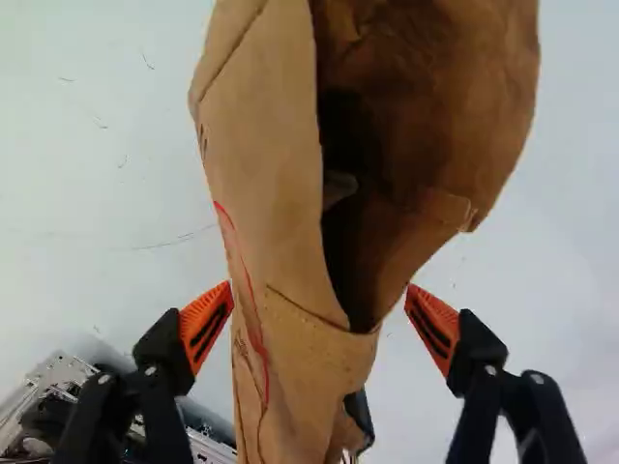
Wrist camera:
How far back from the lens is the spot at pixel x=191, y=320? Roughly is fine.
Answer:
5 inches
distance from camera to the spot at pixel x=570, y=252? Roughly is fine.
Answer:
16 inches
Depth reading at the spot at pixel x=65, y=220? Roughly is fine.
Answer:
14 inches
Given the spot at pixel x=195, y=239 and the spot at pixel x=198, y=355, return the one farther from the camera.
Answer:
the spot at pixel x=195, y=239
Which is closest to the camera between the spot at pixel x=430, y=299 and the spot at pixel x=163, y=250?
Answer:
the spot at pixel x=430, y=299
